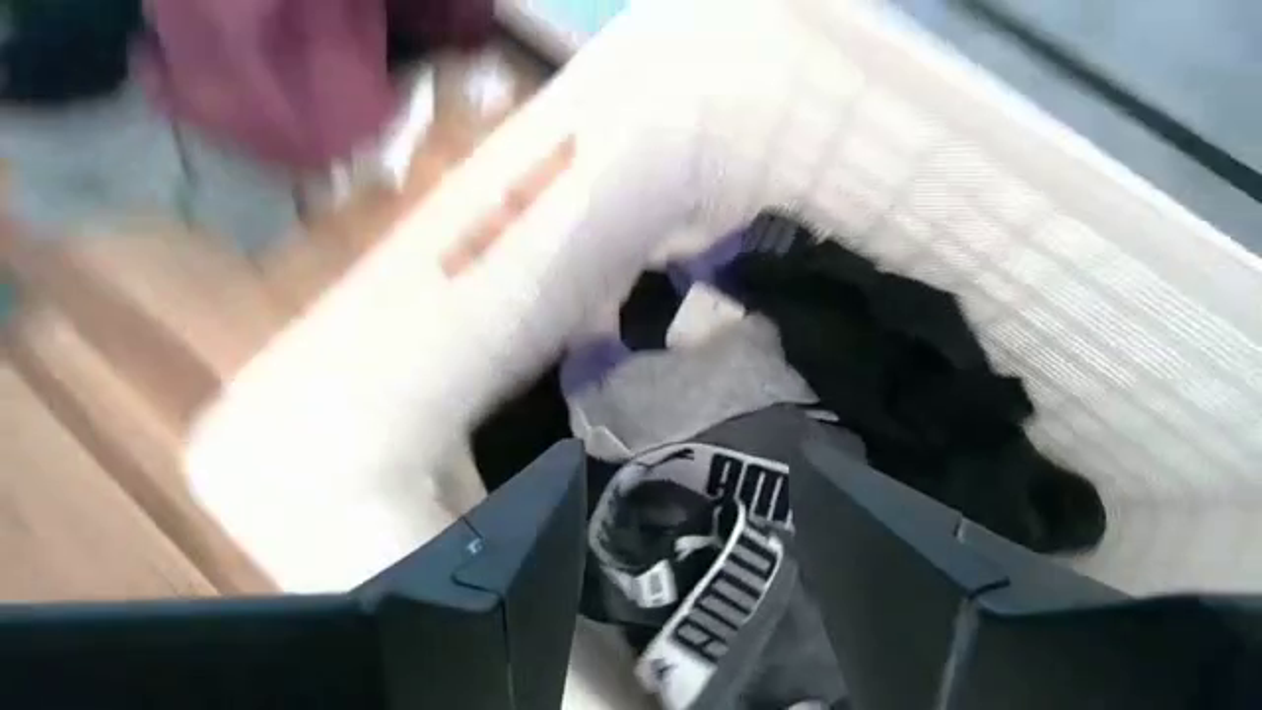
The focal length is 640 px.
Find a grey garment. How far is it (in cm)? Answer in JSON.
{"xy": [673, 391], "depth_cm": 35.6}
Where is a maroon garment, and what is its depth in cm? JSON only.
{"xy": [261, 68], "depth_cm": 38.0}
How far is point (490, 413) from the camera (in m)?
0.40
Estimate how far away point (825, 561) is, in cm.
9.0
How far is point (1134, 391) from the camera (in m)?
0.30
